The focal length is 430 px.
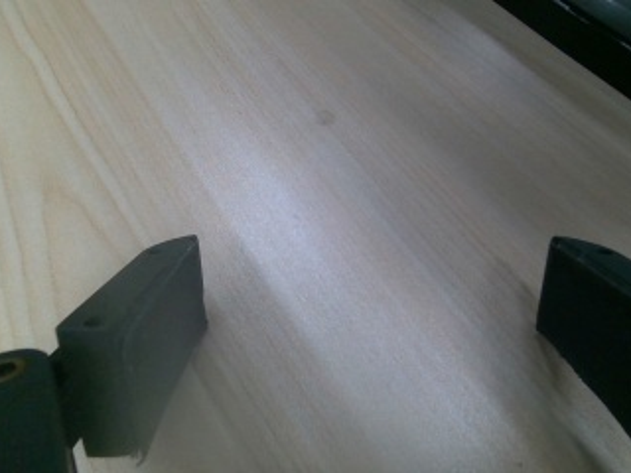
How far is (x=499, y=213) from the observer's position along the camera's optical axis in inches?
4.46

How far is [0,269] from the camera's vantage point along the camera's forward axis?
11.4 cm

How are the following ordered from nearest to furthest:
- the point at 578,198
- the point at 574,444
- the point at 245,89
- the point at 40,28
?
the point at 574,444 → the point at 578,198 → the point at 245,89 → the point at 40,28

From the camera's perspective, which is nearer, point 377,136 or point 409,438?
point 409,438

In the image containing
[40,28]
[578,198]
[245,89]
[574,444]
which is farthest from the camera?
[40,28]

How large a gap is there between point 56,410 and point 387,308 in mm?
71

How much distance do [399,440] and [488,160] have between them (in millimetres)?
80

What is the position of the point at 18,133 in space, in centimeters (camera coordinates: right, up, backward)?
(-9.3, 3.3, -13.7)

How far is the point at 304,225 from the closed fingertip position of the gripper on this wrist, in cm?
1.9

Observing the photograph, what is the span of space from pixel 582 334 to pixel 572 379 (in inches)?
0.94

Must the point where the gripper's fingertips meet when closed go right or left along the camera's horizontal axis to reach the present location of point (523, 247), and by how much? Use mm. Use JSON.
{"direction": "right", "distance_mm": 40}

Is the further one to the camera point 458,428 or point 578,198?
point 578,198

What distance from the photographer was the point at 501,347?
0.097 m

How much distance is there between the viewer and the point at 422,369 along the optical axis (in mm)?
96

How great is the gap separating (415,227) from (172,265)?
0.064 metres

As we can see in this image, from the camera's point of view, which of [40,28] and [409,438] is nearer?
[409,438]

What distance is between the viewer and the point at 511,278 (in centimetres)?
10.4

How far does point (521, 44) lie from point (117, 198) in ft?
0.461

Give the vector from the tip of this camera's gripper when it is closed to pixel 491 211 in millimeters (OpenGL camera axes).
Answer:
(34, 13, -2)

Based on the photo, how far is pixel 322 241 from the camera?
4.45 inches

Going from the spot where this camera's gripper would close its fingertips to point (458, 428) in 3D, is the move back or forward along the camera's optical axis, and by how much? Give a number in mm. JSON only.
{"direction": "back", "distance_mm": 23}

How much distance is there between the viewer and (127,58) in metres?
0.152

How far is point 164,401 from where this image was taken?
0.236 feet

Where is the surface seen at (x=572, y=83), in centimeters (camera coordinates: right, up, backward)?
(8.4, 5.0, -13.5)

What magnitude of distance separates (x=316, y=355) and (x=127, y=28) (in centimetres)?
14.0

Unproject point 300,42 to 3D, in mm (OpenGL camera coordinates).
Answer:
(-5, 69, -151)

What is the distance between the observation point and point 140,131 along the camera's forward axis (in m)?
0.135
